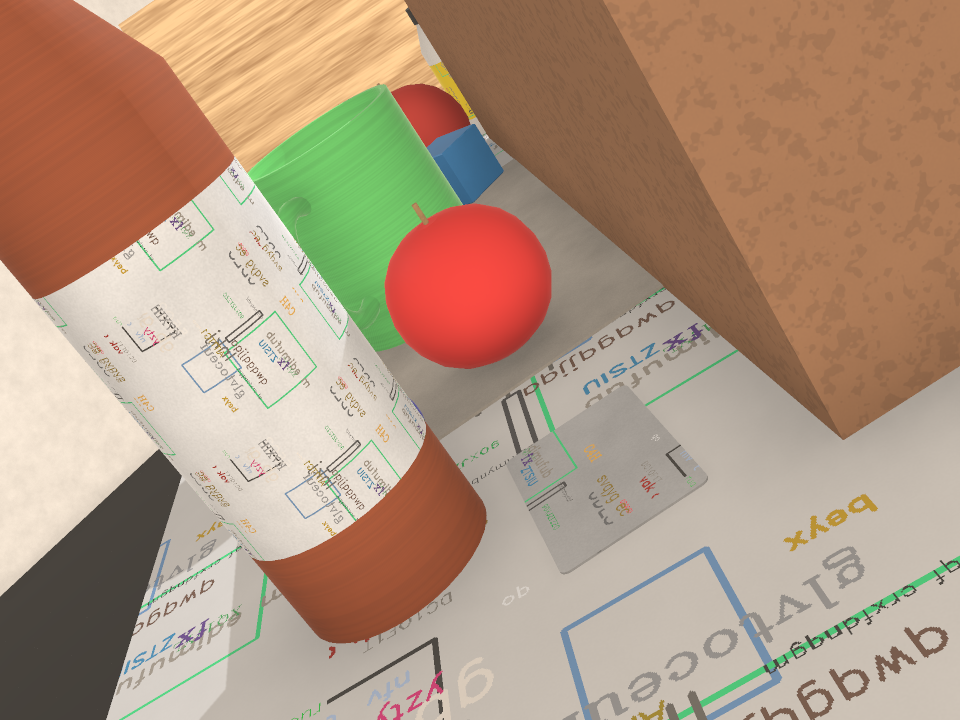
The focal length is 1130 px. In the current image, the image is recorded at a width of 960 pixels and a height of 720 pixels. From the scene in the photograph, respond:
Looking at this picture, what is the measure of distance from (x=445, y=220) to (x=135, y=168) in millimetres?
183

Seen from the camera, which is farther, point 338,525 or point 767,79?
point 338,525

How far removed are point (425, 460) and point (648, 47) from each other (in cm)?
16.0

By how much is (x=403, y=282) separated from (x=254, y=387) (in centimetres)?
14.7

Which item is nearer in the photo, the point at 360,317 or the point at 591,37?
the point at 591,37

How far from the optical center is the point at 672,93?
0.924 ft

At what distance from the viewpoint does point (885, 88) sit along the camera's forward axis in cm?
29.0

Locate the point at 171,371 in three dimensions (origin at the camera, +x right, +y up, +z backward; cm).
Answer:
(-9.1, -0.3, -33.4)

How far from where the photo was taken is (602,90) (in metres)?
0.340

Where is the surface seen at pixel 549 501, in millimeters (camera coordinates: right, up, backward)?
(24, -48, -383)

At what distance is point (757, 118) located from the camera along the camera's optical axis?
0.287 m

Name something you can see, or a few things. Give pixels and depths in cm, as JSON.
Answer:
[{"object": "mug", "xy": [355, 199], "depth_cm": 56.1}, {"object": "card", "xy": [602, 477], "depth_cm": 37.7}]

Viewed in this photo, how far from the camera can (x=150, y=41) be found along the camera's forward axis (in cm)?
112.0

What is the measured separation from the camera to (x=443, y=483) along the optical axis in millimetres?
381

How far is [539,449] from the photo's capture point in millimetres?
417

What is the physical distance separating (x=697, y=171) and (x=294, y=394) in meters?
0.138

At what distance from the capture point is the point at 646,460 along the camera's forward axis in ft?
1.215

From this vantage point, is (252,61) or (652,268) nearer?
(652,268)
